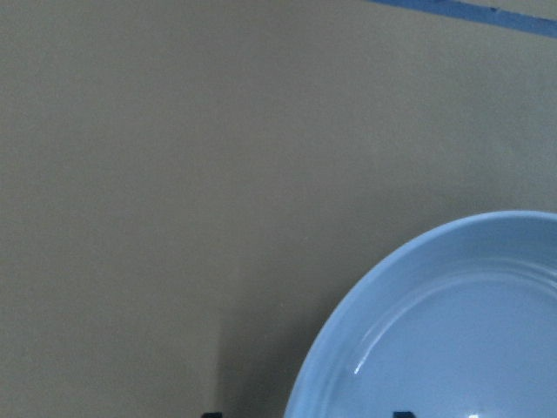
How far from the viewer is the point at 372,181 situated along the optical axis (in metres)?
0.180

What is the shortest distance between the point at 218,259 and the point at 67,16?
4.69 inches

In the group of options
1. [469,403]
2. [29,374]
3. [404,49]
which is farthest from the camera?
[404,49]

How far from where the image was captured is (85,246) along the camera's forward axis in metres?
0.157

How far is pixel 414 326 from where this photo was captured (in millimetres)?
168

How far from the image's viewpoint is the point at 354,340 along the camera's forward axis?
15.7 cm

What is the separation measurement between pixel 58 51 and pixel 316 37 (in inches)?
4.34

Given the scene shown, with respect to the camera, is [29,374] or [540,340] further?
[540,340]

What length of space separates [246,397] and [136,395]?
0.042 m

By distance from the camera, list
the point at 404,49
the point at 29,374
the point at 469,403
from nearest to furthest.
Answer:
1. the point at 29,374
2. the point at 469,403
3. the point at 404,49

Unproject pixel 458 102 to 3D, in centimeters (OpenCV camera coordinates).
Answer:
(8.6, -5.2, 19.3)

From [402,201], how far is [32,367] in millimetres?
162

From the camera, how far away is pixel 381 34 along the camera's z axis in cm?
19.2

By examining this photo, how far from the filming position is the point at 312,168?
176mm

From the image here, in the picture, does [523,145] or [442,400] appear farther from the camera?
[523,145]

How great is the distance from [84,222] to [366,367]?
0.409 ft

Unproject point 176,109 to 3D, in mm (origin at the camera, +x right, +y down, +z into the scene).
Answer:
(-43, -43, 170)

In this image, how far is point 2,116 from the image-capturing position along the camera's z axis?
0.158m

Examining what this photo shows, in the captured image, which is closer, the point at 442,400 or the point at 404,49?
the point at 442,400

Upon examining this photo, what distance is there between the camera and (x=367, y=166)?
181mm

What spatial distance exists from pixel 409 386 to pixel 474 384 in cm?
2.9

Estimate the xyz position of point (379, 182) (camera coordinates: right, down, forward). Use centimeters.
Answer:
(4.5, -1.3, 18.1)

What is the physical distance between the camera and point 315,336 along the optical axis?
166 mm
